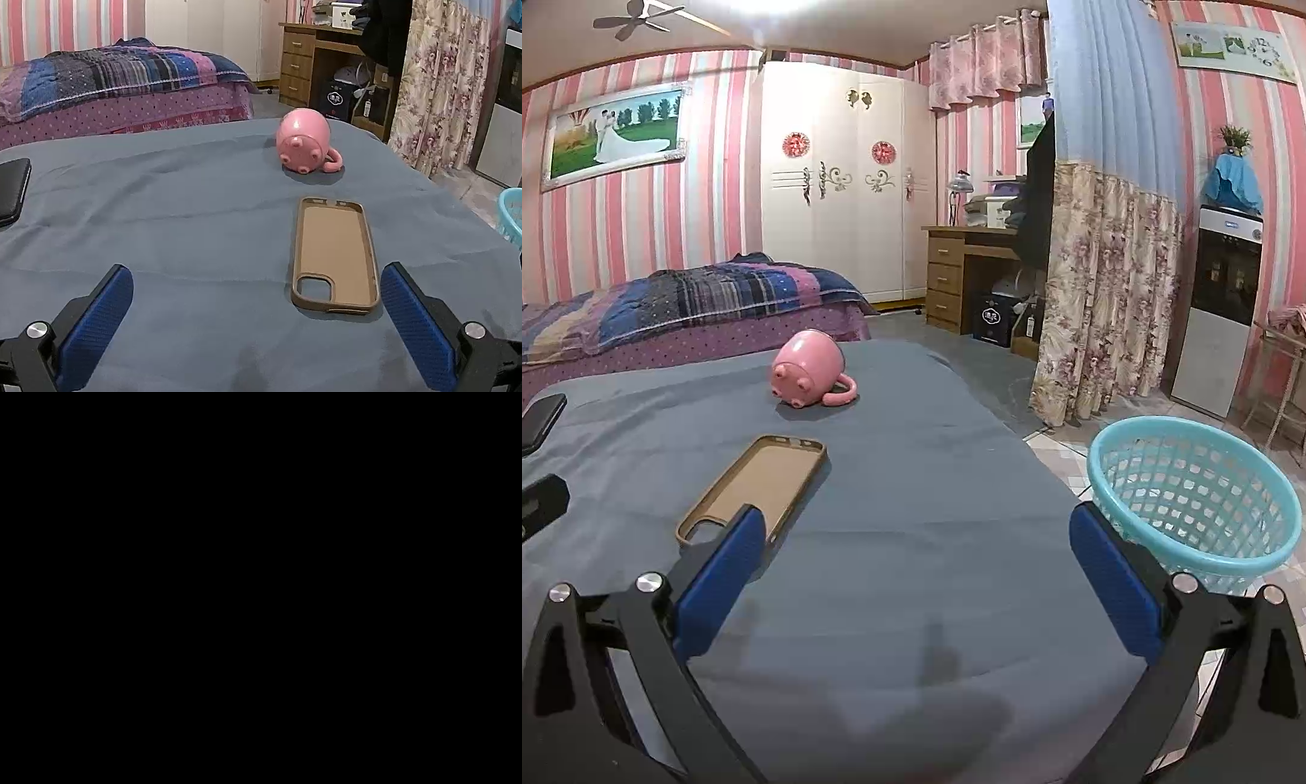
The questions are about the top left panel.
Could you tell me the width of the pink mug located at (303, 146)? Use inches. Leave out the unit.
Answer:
3.0
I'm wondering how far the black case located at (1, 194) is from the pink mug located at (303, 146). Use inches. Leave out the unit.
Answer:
16.3
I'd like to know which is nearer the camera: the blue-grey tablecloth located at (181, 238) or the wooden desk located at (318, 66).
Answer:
blue-grey tablecloth
